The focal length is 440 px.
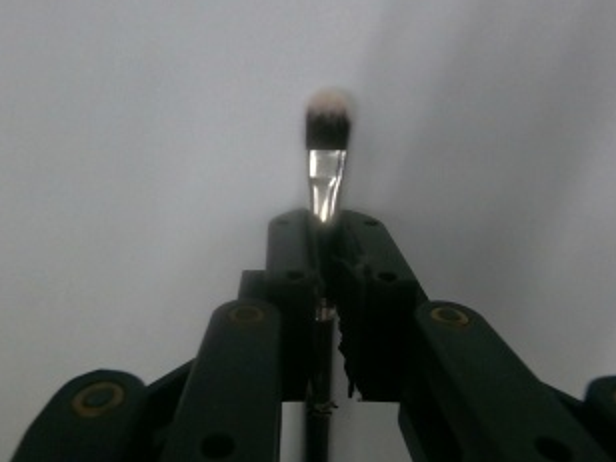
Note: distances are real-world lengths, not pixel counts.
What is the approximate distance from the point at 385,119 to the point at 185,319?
70 millimetres

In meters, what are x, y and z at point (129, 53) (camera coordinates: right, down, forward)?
(-0.041, -0.041, 0.097)

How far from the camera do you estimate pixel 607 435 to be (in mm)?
55

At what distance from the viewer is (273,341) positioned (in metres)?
0.062

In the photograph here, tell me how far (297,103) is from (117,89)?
0.042 m

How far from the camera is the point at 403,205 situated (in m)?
0.109

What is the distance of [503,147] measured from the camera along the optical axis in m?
0.109

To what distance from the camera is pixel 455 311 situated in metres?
0.072

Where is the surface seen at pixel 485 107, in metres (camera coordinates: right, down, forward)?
(0.042, -0.030, 0.106)

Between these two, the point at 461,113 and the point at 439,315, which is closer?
the point at 439,315

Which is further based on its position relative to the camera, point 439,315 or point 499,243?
point 499,243

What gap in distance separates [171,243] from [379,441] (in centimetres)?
7.8

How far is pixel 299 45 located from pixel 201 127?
1.16 inches

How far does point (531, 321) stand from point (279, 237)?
0.250 ft

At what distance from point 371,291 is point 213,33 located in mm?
69

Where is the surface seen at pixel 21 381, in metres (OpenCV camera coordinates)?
(-0.076, 0.040, 0.110)

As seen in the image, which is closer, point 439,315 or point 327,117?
point 439,315

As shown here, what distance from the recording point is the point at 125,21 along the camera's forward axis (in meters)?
0.095

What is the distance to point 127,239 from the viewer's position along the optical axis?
105 mm

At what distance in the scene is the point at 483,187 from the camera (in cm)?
11.0

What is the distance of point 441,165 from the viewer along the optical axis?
108mm
